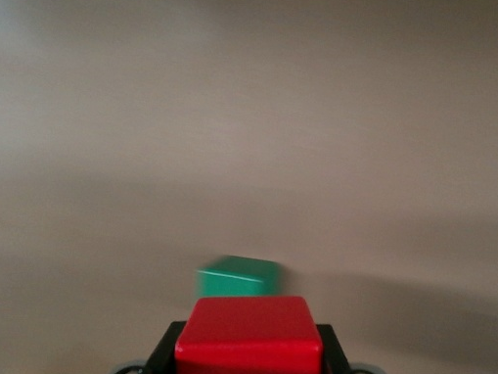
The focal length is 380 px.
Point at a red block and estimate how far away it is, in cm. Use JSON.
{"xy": [249, 351], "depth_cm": 13.2}
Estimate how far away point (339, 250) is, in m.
0.31
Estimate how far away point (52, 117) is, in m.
0.38
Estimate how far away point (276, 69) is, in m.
0.31
